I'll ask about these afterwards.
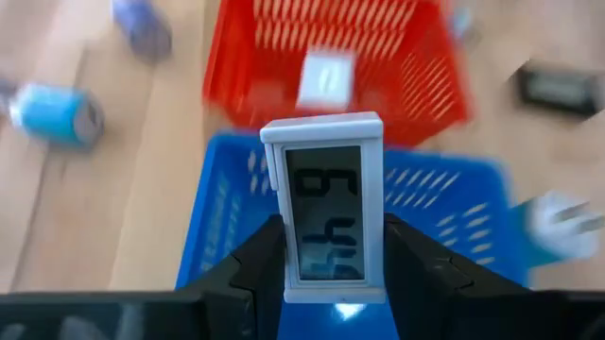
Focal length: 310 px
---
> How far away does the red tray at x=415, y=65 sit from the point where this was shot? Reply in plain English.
From the lens, the red tray at x=415, y=65 is about 23 cm away.
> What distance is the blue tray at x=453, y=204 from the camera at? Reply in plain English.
In camera coordinates, the blue tray at x=453, y=204 has a depth of 18 cm.
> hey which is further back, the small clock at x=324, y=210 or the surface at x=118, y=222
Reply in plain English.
Seen from the camera, of the small clock at x=324, y=210 and the surface at x=118, y=222 the further one is the surface at x=118, y=222.
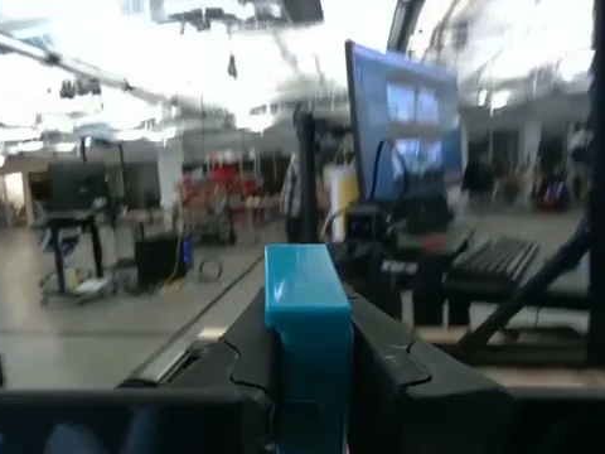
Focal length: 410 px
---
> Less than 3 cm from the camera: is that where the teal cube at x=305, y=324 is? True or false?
false
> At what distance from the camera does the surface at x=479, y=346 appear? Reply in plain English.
The depth of the surface at x=479, y=346 is 71 cm.
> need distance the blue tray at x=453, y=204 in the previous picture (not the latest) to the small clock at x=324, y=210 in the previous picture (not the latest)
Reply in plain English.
Between the blue tray at x=453, y=204 in the previous picture (not the latest) and the small clock at x=324, y=210 in the previous picture (not the latest), the distance is 12 cm.
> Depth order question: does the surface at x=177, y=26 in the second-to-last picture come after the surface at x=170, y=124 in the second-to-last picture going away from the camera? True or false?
true
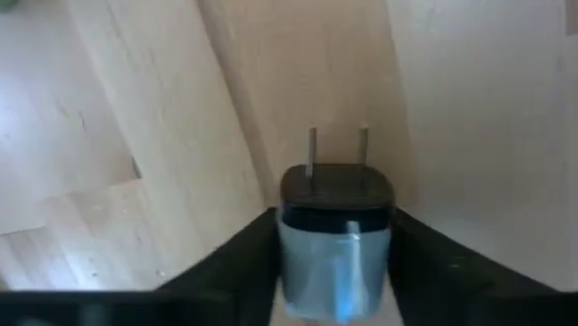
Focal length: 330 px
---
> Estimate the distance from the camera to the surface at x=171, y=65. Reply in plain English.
Relative to the camera, the surface at x=171, y=65 sits at a depth of 9 cm.
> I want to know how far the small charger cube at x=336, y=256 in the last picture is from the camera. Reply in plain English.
From where the picture was taken, the small charger cube at x=336, y=256 in the last picture is about 8 cm away.
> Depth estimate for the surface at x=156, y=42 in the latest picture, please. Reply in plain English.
The depth at the surface at x=156, y=42 in the latest picture is 9 cm.
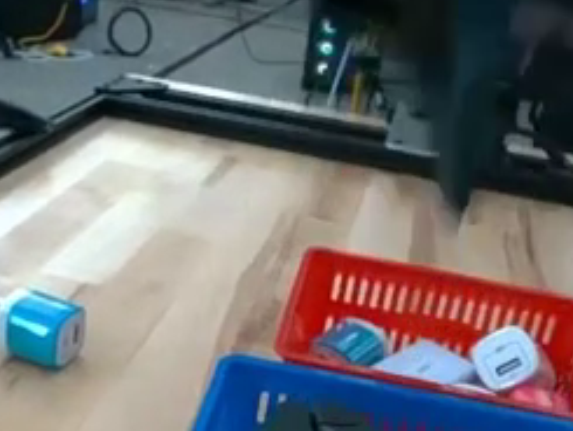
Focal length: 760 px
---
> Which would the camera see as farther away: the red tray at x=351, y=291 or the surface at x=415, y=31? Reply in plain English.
Out of the red tray at x=351, y=291 and the surface at x=415, y=31, the one further from the camera is the red tray at x=351, y=291.
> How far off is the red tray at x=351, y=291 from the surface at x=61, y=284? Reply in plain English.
The 3D distance between the surface at x=61, y=284 and the red tray at x=351, y=291 comes to 17 cm.
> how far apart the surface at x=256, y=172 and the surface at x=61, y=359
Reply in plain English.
The surface at x=61, y=359 lies at a distance from the surface at x=256, y=172 of about 34 cm.
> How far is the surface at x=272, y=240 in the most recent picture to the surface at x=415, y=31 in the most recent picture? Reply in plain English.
A straight line from the surface at x=272, y=240 in the most recent picture to the surface at x=415, y=31 in the most recent picture would be 30 cm long.
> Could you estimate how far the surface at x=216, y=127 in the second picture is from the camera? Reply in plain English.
The image puts the surface at x=216, y=127 in the second picture at a depth of 522 cm.
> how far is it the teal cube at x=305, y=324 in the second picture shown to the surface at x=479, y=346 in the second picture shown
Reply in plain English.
In the real scene, the teal cube at x=305, y=324 in the second picture shown and the surface at x=479, y=346 in the second picture shown are separated by 72 cm, point to point.
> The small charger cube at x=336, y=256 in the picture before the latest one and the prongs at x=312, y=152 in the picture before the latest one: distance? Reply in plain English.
distance from the small charger cube at x=336, y=256 in the picture before the latest one to the prongs at x=312, y=152 in the picture before the latest one is roughly 3 cm
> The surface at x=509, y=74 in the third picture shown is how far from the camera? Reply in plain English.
The surface at x=509, y=74 in the third picture shown lies at roughly 8 cm from the camera.
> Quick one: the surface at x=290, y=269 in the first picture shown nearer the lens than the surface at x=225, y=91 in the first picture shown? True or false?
true
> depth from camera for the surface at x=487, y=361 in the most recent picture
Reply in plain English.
The z-distance from the camera to the surface at x=487, y=361 in the most recent picture is 37 cm.
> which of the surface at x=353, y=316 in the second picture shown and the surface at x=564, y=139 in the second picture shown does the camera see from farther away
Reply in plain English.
In terms of distance to the camera, between the surface at x=353, y=316 in the second picture shown and the surface at x=564, y=139 in the second picture shown the larger belongs to the surface at x=564, y=139 in the second picture shown.
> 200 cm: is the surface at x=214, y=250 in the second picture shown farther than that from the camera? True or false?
true
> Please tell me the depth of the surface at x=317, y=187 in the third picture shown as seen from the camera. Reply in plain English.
Looking through the camera, the surface at x=317, y=187 in the third picture shown is about 9 cm away.
